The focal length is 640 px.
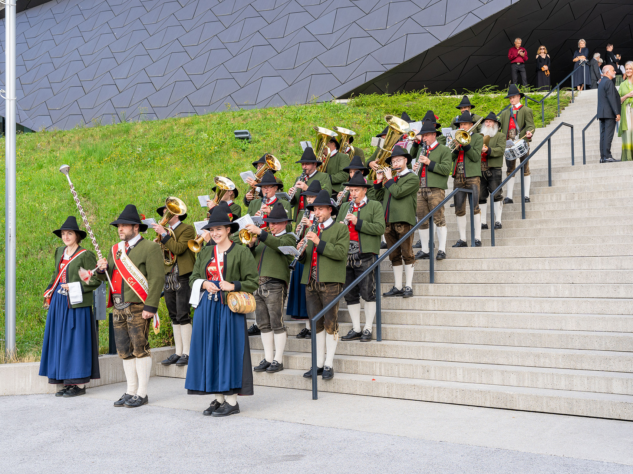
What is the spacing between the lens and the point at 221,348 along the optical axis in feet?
19.8

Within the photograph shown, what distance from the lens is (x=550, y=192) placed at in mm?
10534

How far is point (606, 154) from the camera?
11645mm

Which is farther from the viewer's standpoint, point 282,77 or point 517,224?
point 282,77

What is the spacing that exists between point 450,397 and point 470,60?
1835 centimetres

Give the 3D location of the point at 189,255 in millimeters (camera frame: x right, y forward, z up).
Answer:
(-1603, 8099, -232)

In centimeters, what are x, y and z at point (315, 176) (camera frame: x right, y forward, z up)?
(-2, 877, 83)

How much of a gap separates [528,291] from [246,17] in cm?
1980

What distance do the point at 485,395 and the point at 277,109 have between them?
14.9 metres

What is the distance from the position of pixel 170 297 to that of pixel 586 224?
587 cm

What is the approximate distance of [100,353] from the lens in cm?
841

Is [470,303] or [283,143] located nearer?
[470,303]

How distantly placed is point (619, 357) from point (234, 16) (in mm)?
21922

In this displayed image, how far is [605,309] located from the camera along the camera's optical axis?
22.6ft

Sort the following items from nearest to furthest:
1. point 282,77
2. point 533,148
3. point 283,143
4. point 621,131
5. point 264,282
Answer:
point 264,282 → point 621,131 → point 533,148 → point 283,143 → point 282,77

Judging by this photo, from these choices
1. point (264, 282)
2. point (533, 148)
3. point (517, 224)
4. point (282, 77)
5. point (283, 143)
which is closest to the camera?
point (264, 282)

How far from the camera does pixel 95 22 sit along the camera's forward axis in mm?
28326

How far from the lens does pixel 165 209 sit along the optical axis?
7.85 meters

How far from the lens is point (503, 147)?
1010 cm

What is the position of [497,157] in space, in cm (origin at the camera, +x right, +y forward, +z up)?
(286, 1014, 125)

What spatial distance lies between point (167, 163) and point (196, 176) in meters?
1.75

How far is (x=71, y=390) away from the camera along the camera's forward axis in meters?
7.26

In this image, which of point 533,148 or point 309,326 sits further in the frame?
point 533,148
